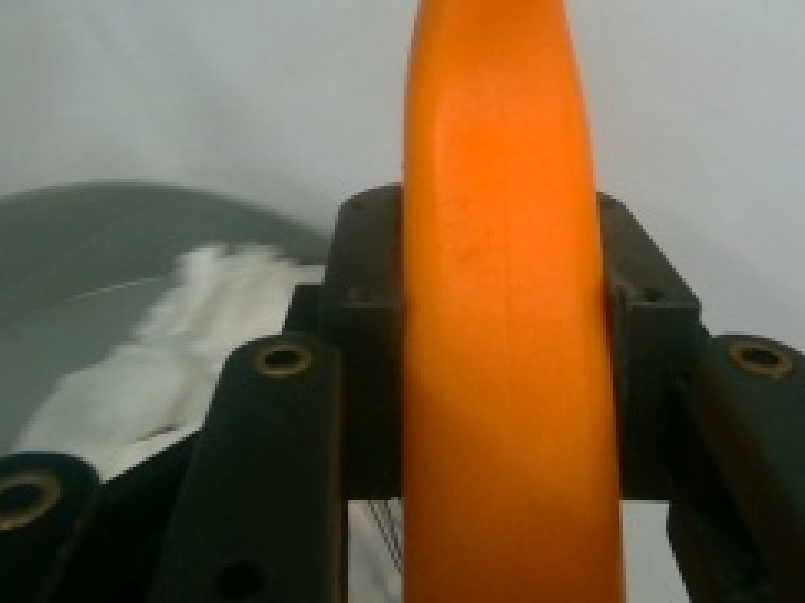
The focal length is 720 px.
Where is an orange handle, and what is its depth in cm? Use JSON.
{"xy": [508, 356], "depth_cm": 7.8}
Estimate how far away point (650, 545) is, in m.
0.174
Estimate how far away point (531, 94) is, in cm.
9.0
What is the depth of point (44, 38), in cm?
30.0
